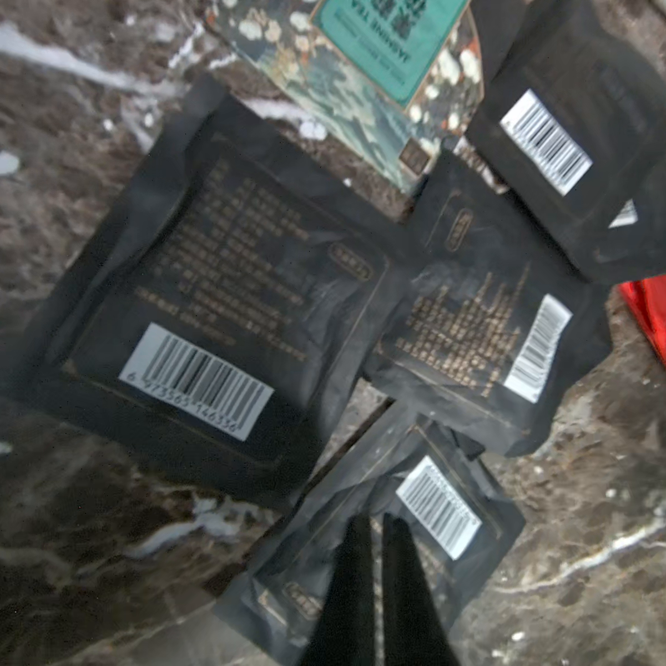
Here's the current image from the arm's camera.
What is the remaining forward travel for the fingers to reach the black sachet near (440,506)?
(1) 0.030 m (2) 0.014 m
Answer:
1
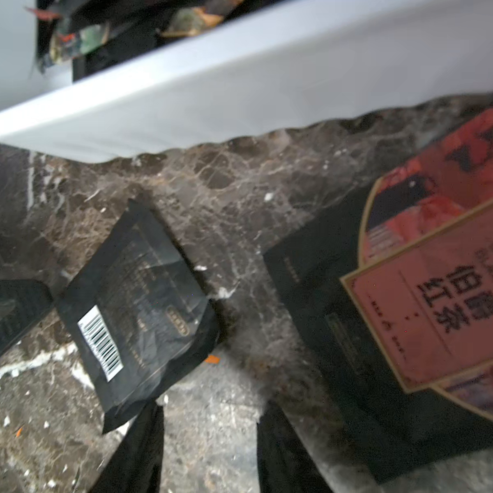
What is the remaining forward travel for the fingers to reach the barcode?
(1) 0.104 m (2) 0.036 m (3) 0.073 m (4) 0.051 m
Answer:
4
